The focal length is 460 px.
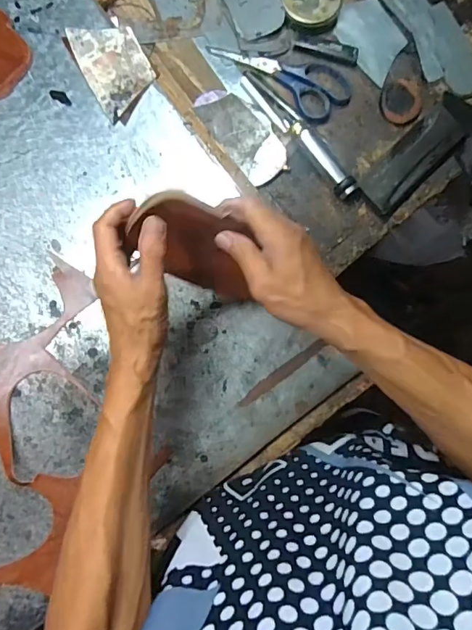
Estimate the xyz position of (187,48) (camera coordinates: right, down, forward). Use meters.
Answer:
(-0.060, -0.328, 0.548)

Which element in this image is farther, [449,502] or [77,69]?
[77,69]

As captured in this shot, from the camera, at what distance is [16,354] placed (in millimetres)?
490

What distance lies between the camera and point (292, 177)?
54.3cm

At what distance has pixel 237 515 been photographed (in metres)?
0.39

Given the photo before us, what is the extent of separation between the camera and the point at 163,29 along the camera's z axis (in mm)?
548

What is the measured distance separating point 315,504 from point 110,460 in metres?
0.16

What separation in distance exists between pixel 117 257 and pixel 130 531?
21.3 cm

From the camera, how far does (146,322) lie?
376mm

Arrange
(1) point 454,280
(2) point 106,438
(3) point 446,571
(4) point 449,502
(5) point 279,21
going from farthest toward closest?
(1) point 454,280 > (5) point 279,21 > (2) point 106,438 > (4) point 449,502 > (3) point 446,571

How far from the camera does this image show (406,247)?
50.85 inches

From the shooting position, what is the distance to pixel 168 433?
1.610ft

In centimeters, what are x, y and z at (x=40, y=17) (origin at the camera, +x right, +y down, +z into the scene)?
(-22.7, -34.6, 51.4)

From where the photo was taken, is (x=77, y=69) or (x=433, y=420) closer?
(x=433, y=420)

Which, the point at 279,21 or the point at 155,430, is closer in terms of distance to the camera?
the point at 155,430

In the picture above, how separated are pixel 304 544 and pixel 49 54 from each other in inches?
21.78

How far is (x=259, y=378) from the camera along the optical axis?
497mm

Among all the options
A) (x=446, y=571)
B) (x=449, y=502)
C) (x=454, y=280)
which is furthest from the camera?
(x=454, y=280)

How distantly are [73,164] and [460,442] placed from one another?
0.47 meters

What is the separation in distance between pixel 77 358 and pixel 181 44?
0.40m

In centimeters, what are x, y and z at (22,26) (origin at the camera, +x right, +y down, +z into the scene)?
(-24.6, -33.2, 51.1)

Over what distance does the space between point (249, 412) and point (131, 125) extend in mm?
345

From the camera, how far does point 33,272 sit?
1.625 feet
